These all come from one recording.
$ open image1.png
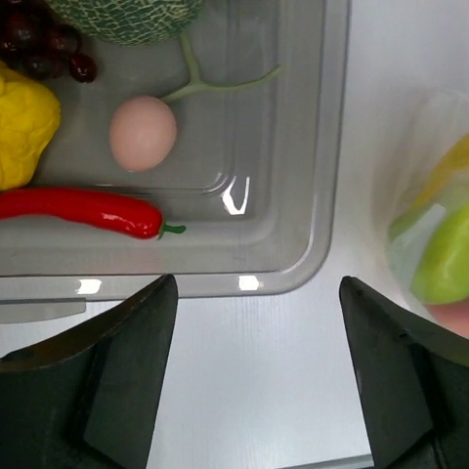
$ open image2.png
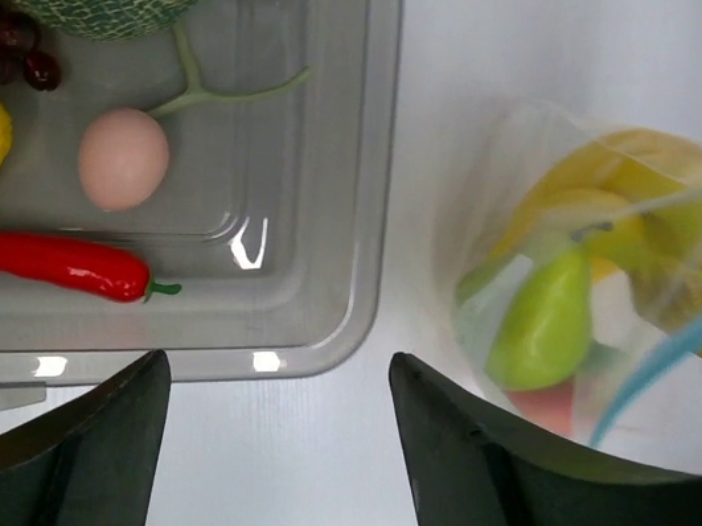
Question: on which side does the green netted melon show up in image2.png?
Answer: left

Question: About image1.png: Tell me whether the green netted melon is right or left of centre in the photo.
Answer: left

